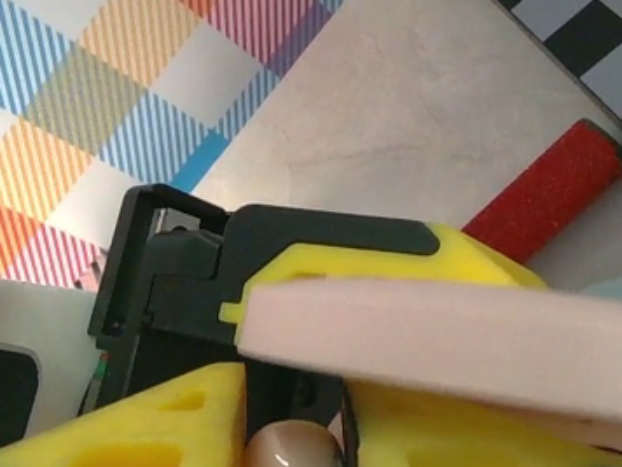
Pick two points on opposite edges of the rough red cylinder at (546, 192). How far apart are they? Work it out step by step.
True size ≈ 3.6 cm
Endpoints: (526, 170), (570, 219)
Size in the image = √((570 - 526)² + (219 - 170)²) = 66 px
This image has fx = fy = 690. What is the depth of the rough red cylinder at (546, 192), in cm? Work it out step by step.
Depth = focal length × true size / size in the image = 690 × 3.6 / 66 = 37.6 cm
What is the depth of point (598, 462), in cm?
6.5
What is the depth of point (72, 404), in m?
0.133
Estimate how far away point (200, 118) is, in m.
0.715
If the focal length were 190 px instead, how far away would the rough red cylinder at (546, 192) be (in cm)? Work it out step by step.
Depth = focal length × true size / size in the image = 190 × 3.6 / 66 = 10.4 cm
